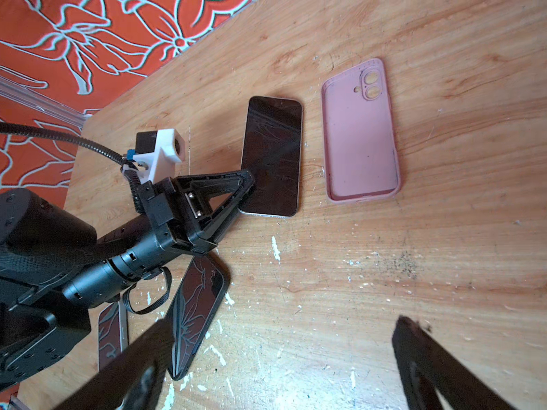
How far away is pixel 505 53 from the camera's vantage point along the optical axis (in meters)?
0.19

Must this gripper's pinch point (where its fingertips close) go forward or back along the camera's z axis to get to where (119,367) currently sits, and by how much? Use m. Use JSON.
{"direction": "back", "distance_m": 0.025}

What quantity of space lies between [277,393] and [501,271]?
0.23 meters

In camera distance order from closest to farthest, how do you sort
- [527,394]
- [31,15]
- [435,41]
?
[527,394] → [435,41] → [31,15]

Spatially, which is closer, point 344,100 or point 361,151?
point 361,151

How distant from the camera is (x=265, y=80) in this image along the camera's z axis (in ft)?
1.15

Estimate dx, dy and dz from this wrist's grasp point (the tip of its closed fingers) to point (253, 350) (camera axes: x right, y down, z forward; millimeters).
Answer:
(-25, 108, 173)

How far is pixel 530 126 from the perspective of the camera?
174 mm

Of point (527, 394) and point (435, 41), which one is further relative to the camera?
point (435, 41)

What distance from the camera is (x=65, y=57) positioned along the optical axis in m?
0.58

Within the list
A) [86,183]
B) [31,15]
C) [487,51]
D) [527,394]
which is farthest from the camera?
[86,183]

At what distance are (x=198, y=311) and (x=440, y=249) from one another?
285mm

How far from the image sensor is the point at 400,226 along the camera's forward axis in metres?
0.21

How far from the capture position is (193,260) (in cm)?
33.8

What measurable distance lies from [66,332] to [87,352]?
331mm

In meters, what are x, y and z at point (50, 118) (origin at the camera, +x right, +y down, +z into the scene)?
(-0.691, -0.254, 0.738)

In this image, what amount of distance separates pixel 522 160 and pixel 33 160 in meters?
1.04

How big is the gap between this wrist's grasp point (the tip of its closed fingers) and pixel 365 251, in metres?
0.16

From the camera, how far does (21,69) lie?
2.019 ft

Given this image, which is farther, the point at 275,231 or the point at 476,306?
the point at 275,231

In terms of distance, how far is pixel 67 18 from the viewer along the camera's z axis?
0.49m

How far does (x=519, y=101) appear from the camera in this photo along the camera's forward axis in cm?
18.1

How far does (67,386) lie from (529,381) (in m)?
0.69

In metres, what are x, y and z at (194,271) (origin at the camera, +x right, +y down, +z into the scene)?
(-0.112, 0.087, 0.333)

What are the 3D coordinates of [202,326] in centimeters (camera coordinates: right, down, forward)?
(-9.0, 14.5, 30.3)

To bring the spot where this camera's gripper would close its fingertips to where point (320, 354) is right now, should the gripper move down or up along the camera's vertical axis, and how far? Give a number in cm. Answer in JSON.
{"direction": "down", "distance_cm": 9.0}

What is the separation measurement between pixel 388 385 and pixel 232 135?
0.34m
